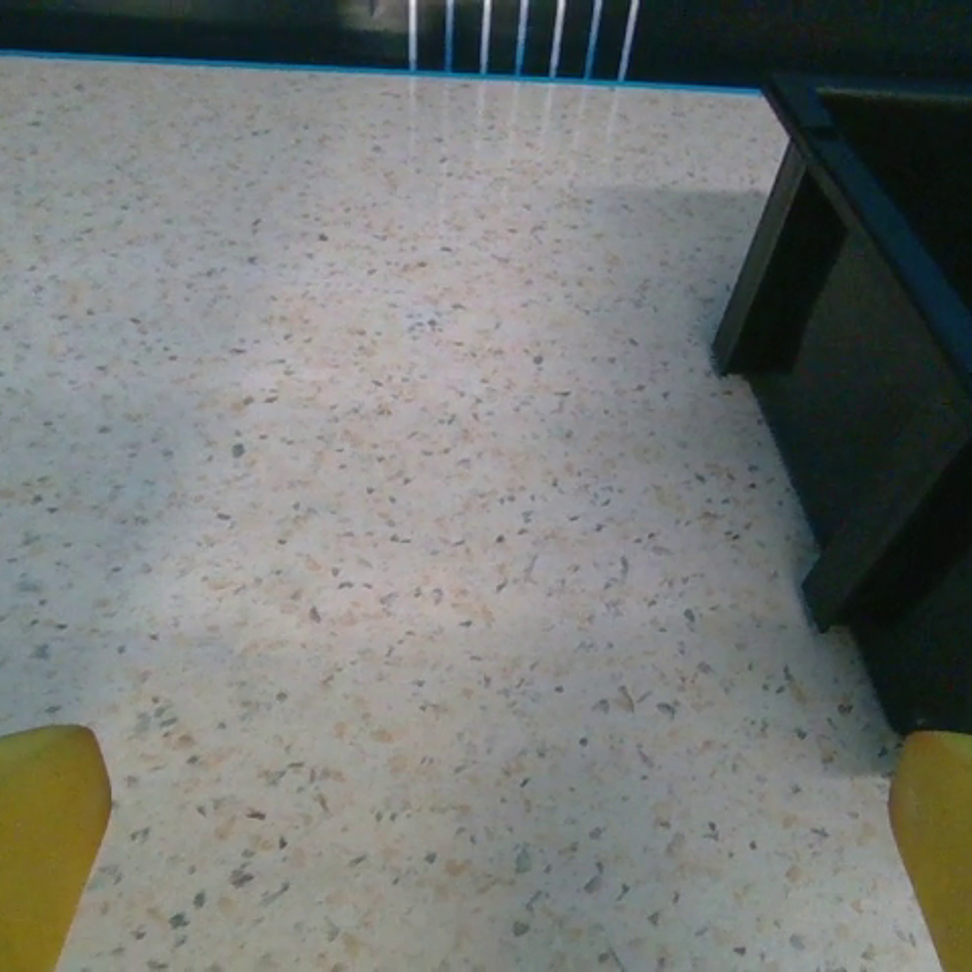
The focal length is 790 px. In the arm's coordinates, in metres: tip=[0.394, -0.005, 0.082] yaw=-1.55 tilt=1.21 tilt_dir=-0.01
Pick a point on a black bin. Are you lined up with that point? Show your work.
Black bin: pixel (926, 329)
Spot straight below the gripper: (461, 924)
Error right in the image ≈ 0.080 m
Error up in the image ≈ 0.083 m
Image right, in the arm's axes = (cos(yaw), sin(yaw)) = (cos(-1.55), sin(-1.55)) = (0.021, -1.000)
Image up, in the arm's axes = (-sin(yaw), cos(yaw)) = (1.000, 0.021)
Move = error right × image right + error up × image up = 0.080 × (0.021, -1.000) + 0.083 × (1.000, 0.021) = (0.085, -0.078) m
Target = tip + move = (0.394, -0.005) + (0.085, -0.078) = (0.479, -0.083) m
Length of the move = √(0.085² + (-0.078)²) = 0.115 m
Lined up (within 0.02 m)? 0.115 ≥ 0.02, so no
